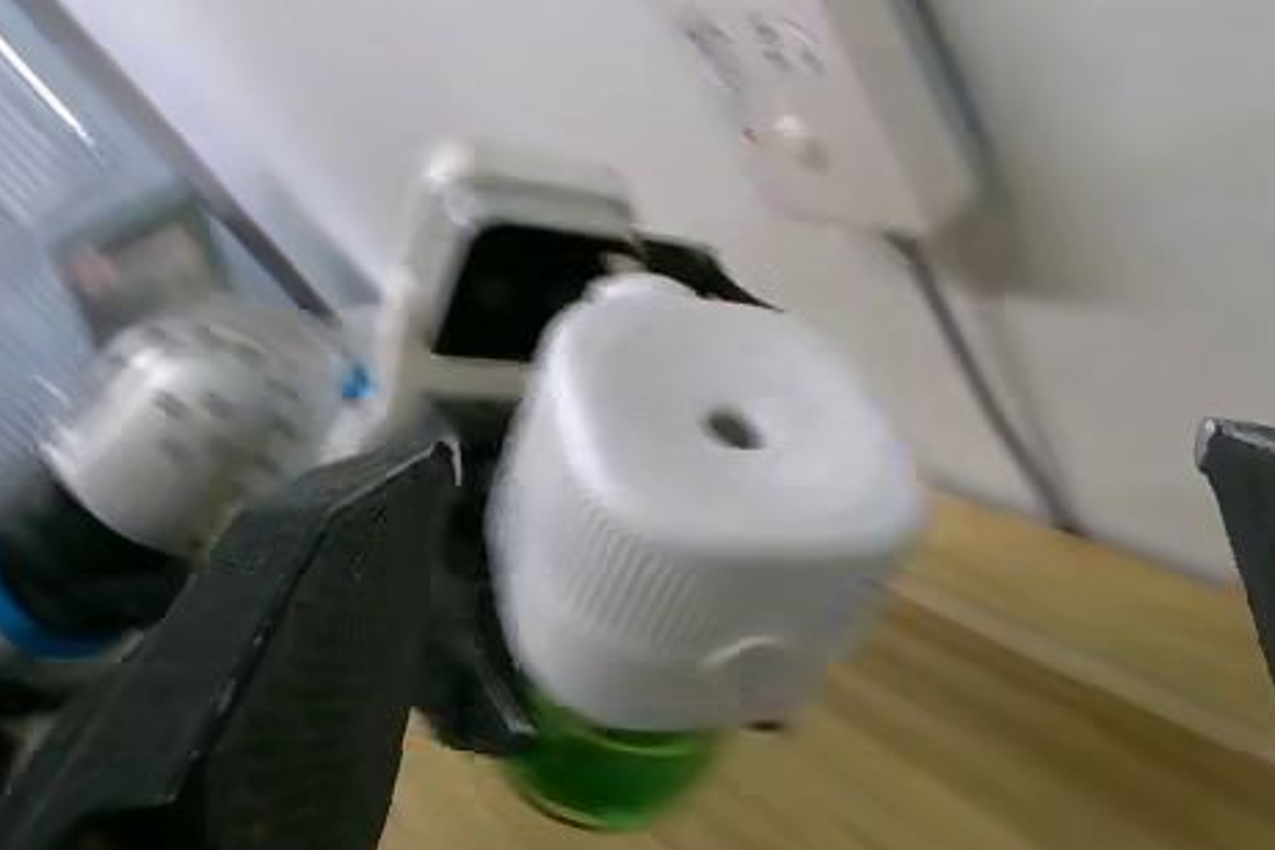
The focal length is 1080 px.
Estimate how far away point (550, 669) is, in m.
0.122
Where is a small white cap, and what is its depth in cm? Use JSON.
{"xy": [705, 511], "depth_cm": 11.3}
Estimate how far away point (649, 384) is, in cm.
12.6
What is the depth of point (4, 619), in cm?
30.3
